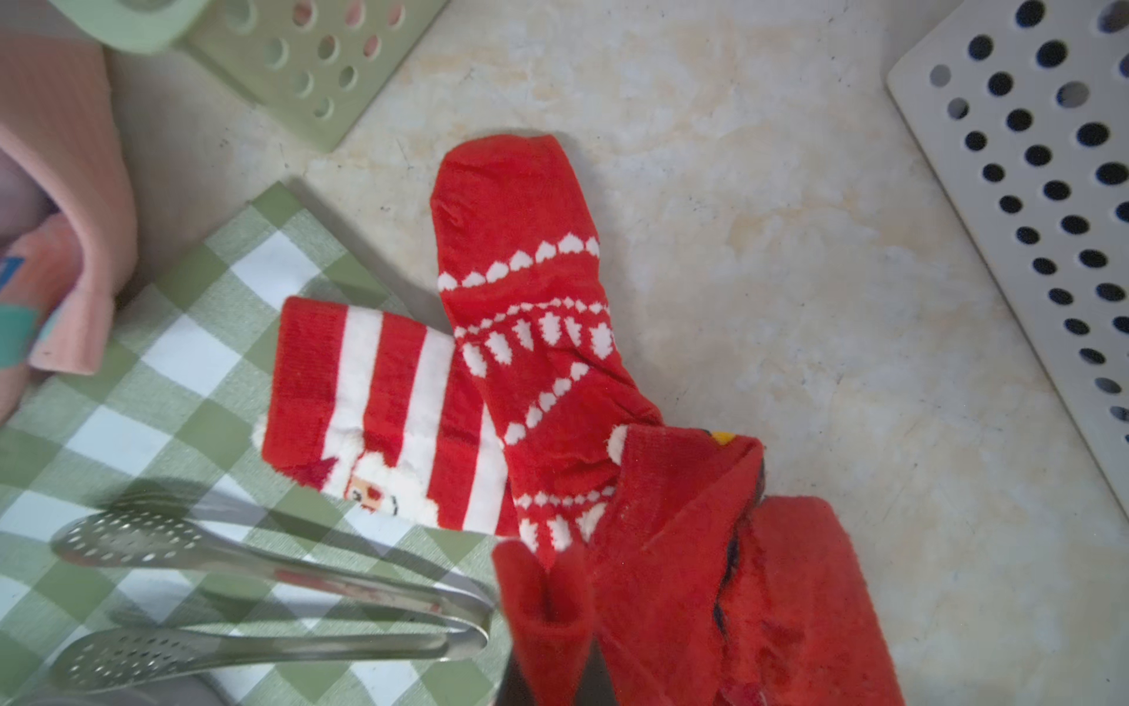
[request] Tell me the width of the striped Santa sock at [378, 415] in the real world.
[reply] 9.0 cm
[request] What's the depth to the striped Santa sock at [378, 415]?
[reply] 16.1 cm
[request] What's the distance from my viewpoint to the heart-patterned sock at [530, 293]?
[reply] 16.6 cm
